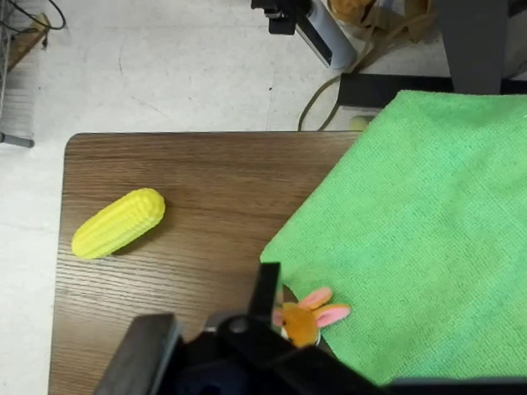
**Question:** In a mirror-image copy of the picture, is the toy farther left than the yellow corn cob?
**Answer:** yes

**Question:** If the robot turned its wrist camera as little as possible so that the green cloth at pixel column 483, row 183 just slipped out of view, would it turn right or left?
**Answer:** left

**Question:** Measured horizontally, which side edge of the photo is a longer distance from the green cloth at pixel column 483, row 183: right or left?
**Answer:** left

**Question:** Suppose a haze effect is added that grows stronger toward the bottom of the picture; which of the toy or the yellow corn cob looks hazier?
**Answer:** the toy

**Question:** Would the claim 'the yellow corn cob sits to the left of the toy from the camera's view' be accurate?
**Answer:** yes

